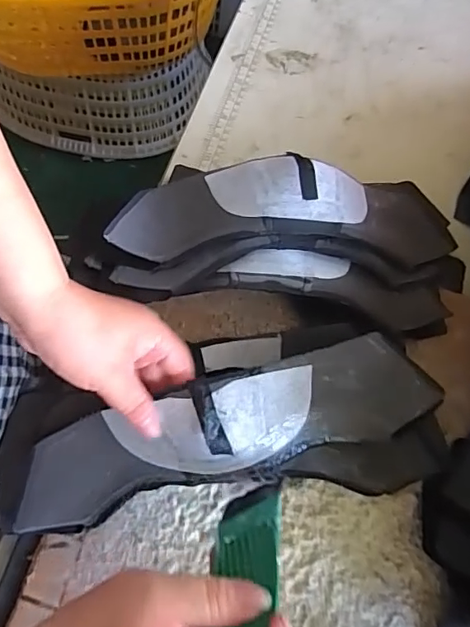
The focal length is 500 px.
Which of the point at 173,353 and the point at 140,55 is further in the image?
the point at 140,55

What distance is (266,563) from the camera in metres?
0.336

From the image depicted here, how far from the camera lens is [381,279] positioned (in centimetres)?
44.3

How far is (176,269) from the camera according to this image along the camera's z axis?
15.95 inches

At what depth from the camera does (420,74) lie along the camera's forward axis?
555 mm

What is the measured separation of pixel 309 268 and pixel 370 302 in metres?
0.062

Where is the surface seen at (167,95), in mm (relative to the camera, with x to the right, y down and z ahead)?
(-162, -533, 1101)

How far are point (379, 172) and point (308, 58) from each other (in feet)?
0.538

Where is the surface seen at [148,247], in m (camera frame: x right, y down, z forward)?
(-0.073, -0.061, 0.410)

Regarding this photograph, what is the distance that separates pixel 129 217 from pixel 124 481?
0.670 feet

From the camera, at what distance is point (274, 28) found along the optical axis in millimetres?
550

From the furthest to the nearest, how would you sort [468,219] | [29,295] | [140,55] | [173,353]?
[140,55]
[468,219]
[173,353]
[29,295]

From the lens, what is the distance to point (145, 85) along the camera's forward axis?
1.044m

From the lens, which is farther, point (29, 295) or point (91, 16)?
point (91, 16)

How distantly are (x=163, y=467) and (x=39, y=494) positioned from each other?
94mm

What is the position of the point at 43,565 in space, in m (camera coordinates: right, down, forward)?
(-0.143, 0.173, 0.414)

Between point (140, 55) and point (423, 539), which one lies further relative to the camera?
point (140, 55)

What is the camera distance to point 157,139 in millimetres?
1220

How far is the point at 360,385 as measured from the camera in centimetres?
39.5

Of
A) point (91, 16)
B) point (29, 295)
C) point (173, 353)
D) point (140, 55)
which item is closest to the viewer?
point (29, 295)

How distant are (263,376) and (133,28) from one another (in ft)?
2.353

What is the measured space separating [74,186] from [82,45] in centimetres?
50.4

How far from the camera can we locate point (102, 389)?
0.334m
